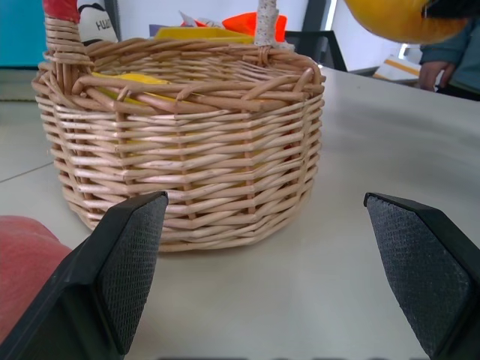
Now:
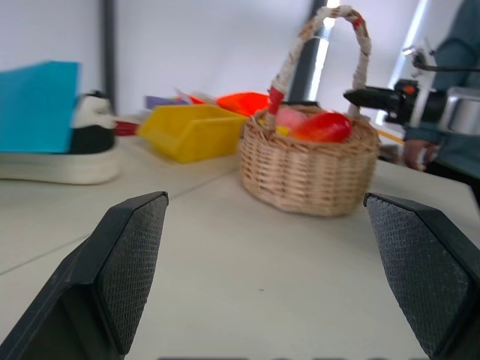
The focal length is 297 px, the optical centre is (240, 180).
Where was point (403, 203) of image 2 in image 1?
on the gripper
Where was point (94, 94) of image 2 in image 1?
[93, 5]
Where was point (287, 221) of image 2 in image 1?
hidden
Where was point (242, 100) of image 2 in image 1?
[249, 21]
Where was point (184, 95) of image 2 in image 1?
[188, 19]
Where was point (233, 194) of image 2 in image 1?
hidden
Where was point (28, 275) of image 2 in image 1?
[50, 173]
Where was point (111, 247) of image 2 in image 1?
on the gripper
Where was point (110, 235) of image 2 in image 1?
on the gripper
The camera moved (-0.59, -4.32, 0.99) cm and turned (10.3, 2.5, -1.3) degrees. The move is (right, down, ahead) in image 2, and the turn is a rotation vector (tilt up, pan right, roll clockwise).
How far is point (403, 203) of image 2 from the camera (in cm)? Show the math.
Match in image 1: it moves with the camera, so can't triangulate
Depth ≈ 8.2 cm
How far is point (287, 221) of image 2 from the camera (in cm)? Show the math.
Match in image 1: hidden, so can't triangulate
Depth ≈ 37.4 cm
